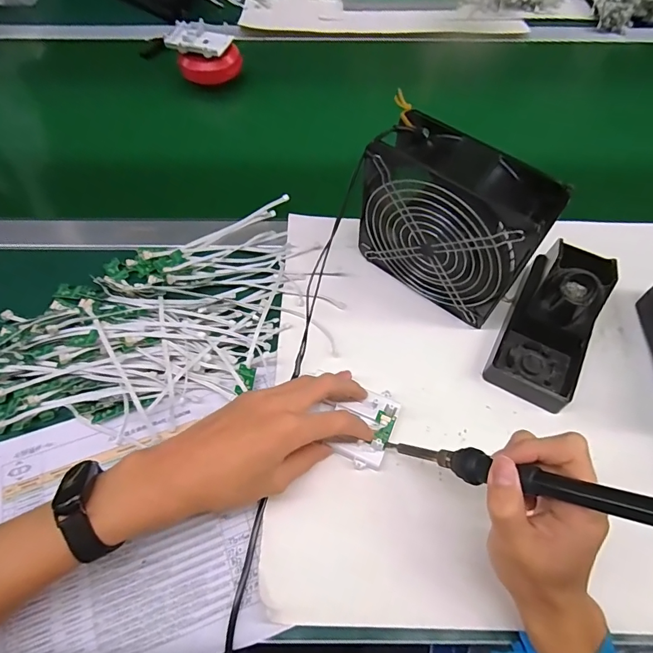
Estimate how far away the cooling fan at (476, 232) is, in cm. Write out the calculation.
Edge pixels: (365, 149), (533, 254)
Actual size ≈ 18.3 cm
Size in pixels = √((533 − 365)² + (254 − 149)²) = 198 px
Focal length ≈ 420 px
Depth = focal length × actual size / size in pixels = 420 × 18.3 / 198 = 38.8 cm
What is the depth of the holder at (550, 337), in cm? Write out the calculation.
Edge pixels: (582, 249), (522, 399)
Actual size ≈ 14.8 cm
Size in pixels = √((582 − 522)² + (399 − 249)²) = 162 px
Depth = focal length × actual size / size in pixels = 420 × 14.8 / 162 = 38.4 cm
